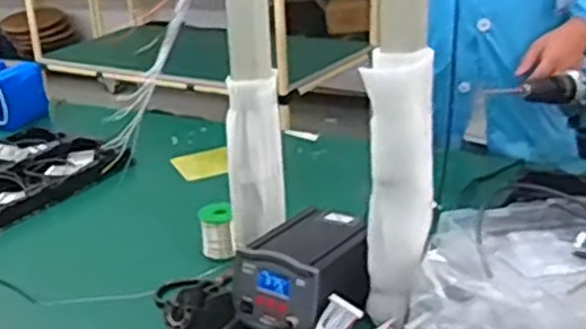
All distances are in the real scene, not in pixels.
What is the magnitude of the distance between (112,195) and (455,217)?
0.700m

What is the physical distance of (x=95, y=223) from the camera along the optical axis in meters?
1.309

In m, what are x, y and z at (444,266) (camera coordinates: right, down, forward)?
(0.166, 0.116, 0.902)

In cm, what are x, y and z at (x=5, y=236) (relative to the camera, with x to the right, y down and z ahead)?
(-48.9, 12.2, 122.9)

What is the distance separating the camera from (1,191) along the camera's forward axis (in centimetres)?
137.2

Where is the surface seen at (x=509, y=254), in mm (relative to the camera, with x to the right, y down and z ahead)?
(242, 105, 935)

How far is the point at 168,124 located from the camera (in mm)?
1668

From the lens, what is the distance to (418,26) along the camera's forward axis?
33.03 inches

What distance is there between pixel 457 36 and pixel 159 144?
0.607 metres

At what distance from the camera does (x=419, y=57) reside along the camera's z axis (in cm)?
84.9

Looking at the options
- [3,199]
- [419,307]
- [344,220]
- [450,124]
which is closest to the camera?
[419,307]

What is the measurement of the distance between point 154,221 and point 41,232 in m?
0.200

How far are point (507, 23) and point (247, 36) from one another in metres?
0.596

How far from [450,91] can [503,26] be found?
14.5cm

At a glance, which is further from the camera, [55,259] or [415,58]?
[55,259]

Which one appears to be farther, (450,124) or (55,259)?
(450,124)

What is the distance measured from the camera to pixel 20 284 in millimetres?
1104

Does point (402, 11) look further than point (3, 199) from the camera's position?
No

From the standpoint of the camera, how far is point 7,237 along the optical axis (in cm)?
122.7

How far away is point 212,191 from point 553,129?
604mm

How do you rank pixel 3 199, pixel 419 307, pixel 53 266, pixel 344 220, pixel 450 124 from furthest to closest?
1. pixel 450 124
2. pixel 3 199
3. pixel 53 266
4. pixel 344 220
5. pixel 419 307

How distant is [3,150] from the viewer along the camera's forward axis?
152.8 cm

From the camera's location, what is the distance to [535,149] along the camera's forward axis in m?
1.461
